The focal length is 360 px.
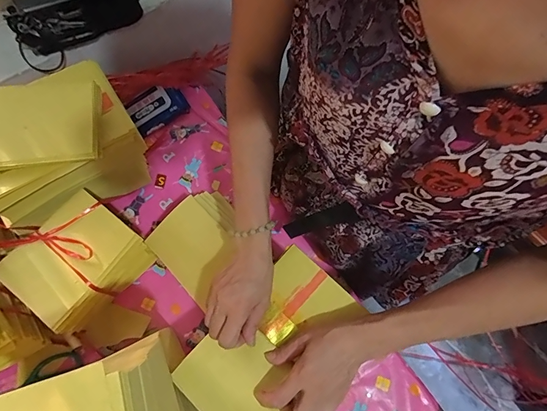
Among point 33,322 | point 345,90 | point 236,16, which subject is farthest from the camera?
point 33,322

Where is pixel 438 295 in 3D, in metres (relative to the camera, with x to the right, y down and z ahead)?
(0.179, 0.097, 0.404)

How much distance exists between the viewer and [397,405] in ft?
1.87

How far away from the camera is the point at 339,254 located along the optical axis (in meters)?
0.53

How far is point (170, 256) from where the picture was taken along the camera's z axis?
22.92 inches

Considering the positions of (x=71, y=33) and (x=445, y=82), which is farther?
(x=71, y=33)

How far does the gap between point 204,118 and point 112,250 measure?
0.33 meters

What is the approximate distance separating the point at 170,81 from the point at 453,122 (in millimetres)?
596

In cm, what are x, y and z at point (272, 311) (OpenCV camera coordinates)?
(-0.1, 14.0, 48.6)

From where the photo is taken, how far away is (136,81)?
67.2 cm

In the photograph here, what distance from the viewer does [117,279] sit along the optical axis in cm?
55.4

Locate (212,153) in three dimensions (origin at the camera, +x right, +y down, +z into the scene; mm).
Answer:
(-118, -100, 692)

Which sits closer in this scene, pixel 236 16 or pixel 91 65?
pixel 236 16

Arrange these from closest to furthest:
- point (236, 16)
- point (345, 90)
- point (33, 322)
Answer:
point (345, 90) < point (236, 16) < point (33, 322)

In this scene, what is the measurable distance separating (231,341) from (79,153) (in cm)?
31.7

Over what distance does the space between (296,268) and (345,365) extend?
0.432 feet

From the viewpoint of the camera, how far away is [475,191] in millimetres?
245

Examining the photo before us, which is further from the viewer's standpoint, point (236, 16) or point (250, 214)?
point (250, 214)

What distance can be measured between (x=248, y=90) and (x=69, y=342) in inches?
18.62

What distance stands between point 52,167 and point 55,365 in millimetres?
317

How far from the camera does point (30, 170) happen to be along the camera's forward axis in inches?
19.06

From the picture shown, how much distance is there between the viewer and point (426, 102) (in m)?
0.24

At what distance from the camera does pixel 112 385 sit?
0.891 ft
